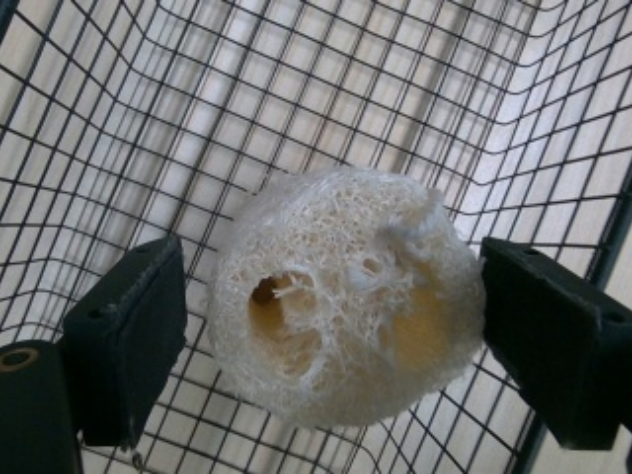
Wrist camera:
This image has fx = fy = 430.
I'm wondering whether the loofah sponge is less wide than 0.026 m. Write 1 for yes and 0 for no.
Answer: 0
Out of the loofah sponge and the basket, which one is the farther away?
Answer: The basket is more distant.
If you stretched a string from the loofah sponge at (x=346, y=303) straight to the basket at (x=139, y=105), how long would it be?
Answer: Roughly 0.124 m.
